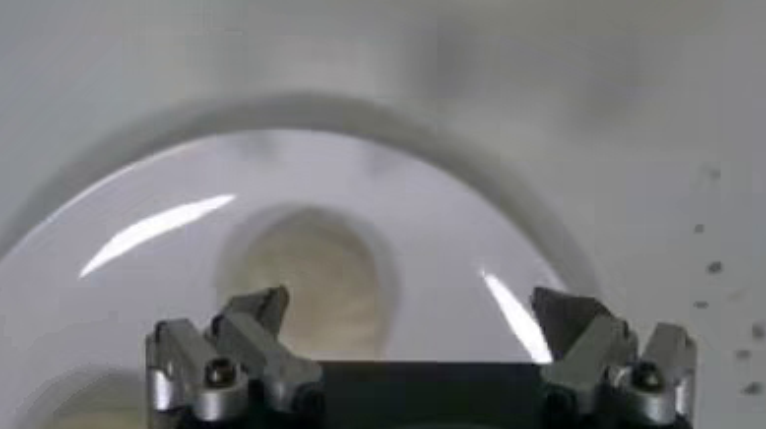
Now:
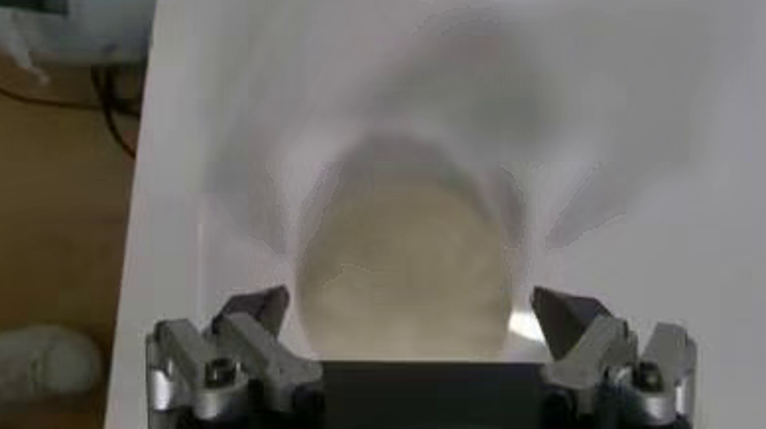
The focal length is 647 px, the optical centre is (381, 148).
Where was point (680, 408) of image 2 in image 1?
on the gripper
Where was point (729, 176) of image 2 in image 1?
hidden
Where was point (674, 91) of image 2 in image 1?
[336, 327]
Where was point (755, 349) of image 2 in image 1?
out of view
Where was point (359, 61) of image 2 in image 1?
[68, 305]
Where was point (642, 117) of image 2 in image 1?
[311, 348]
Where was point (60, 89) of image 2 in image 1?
out of view
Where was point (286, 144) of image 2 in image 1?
out of view
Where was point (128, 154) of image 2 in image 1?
out of view
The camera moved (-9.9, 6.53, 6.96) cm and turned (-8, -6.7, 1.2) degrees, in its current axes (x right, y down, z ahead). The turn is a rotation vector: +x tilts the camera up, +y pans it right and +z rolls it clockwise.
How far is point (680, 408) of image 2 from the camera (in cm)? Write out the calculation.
Same point in image 1: it moves with the camera, so can't triangulate
Depth ≈ 15.1 cm
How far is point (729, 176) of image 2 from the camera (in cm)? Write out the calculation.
Same point in image 1: hidden, so can't triangulate
Depth ≈ 25.5 cm
